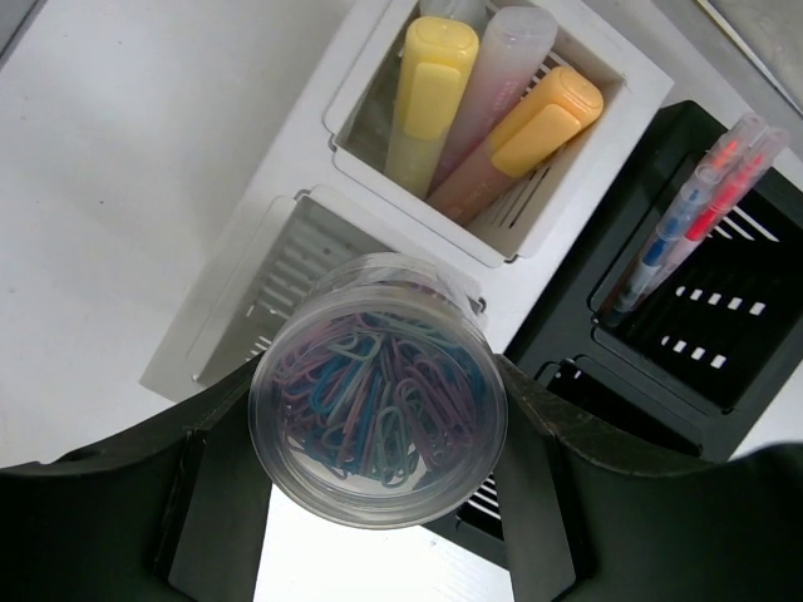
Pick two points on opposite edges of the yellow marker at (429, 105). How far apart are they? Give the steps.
Actual size ≈ 2.3 cm
Opposite edges: (396, 95), (454, 114)
Size in the image = √((454 − 396)² + (114 − 95)²) = 61 px
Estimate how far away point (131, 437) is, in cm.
8.3
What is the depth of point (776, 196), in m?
0.186
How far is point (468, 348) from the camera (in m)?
0.118
